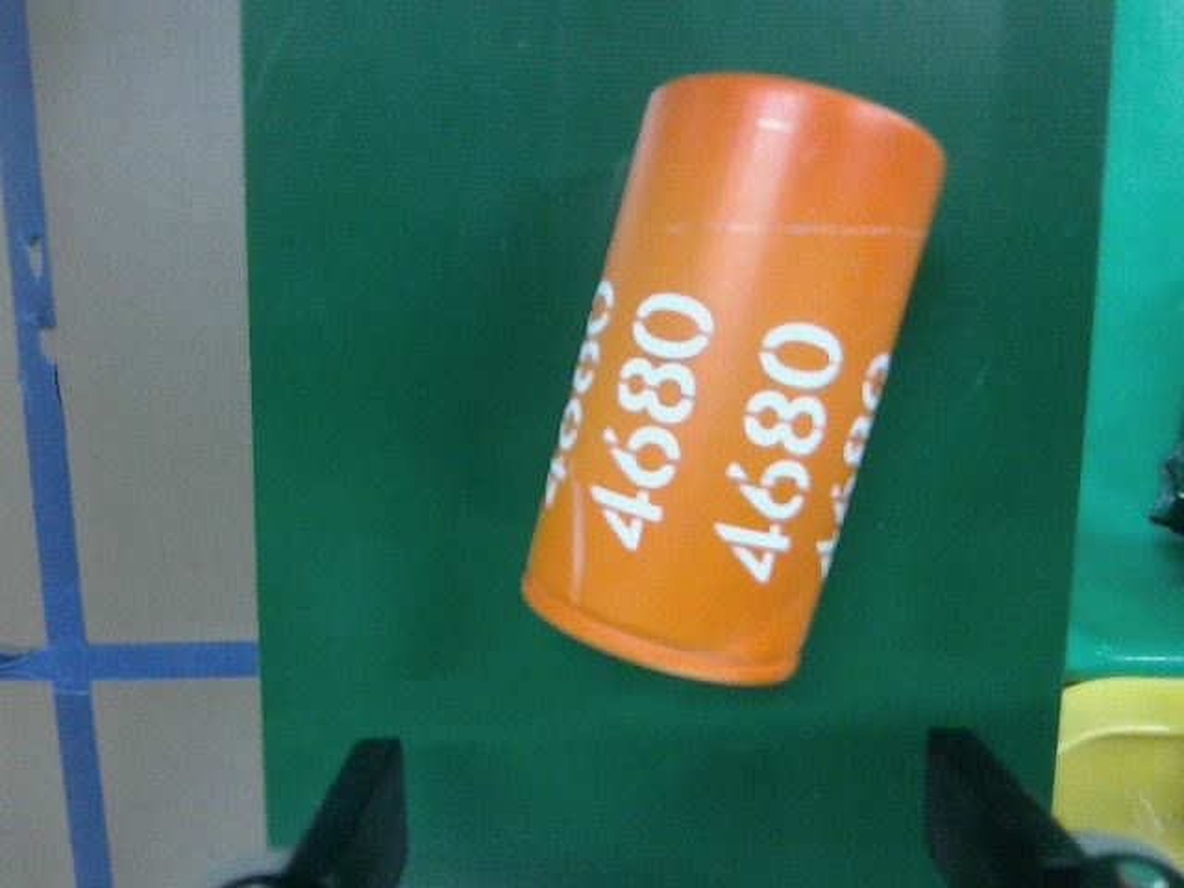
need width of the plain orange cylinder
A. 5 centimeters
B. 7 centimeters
A
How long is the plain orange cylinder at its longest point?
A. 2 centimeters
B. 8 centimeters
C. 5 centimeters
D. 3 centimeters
B
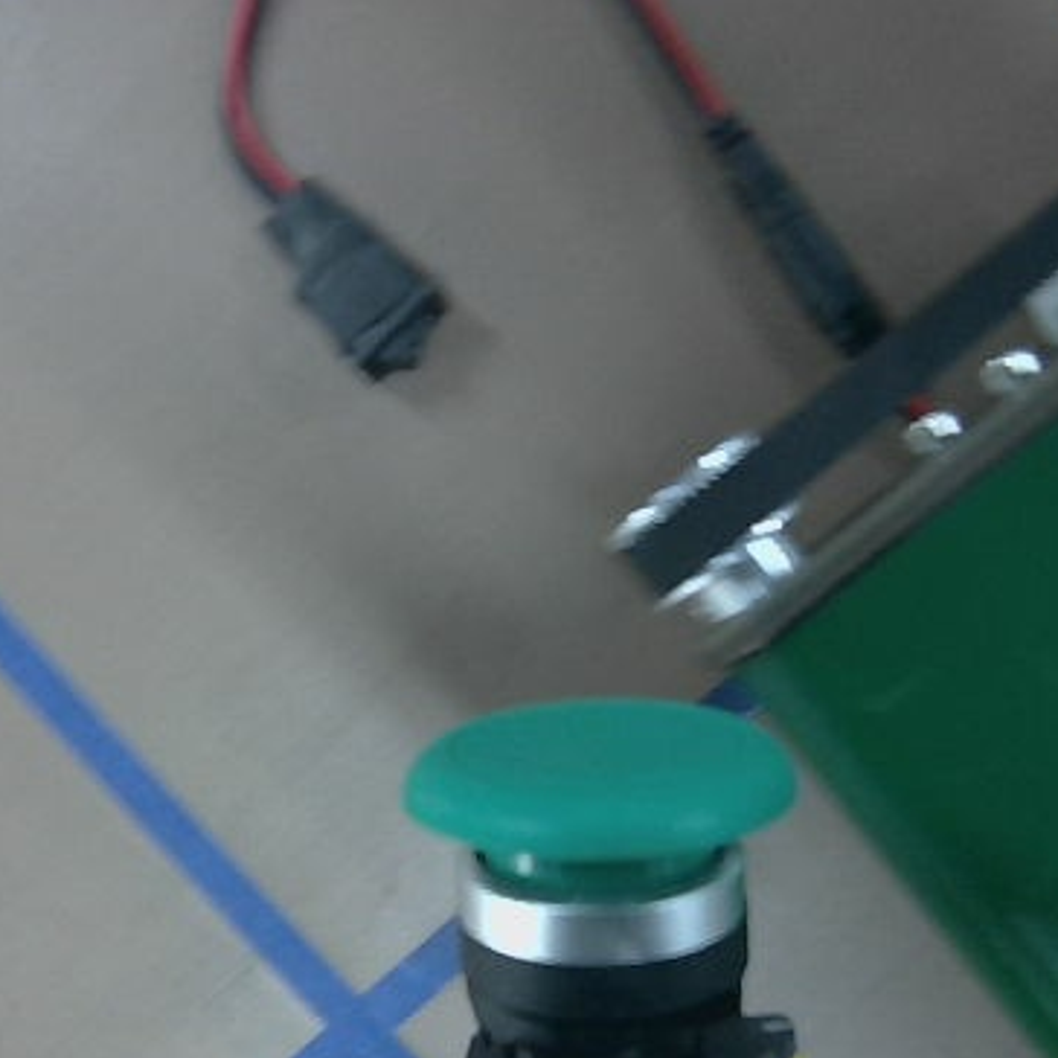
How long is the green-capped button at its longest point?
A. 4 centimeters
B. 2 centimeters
A
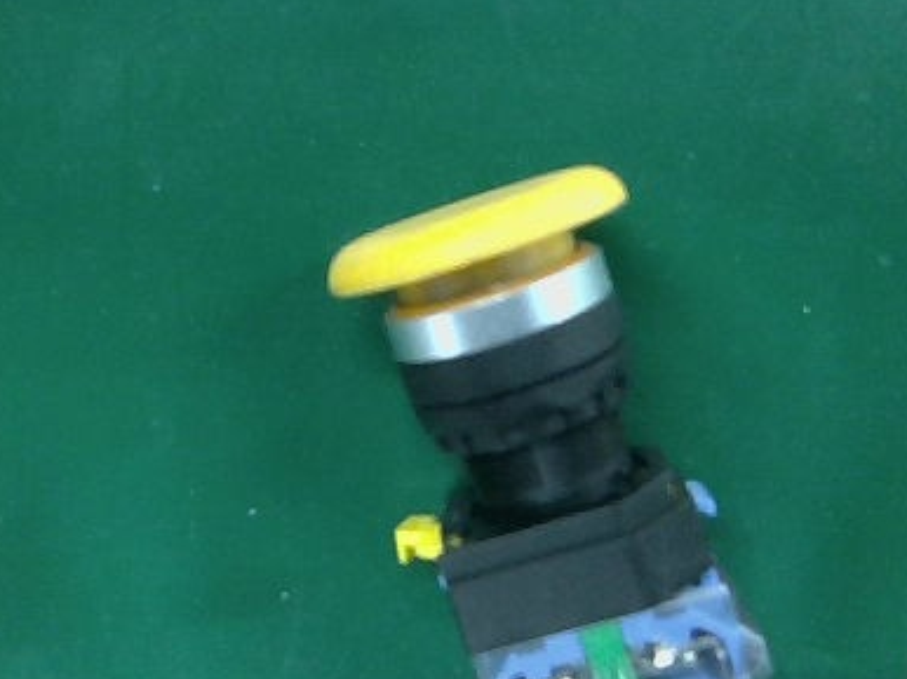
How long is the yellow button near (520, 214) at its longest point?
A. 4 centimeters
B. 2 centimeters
A
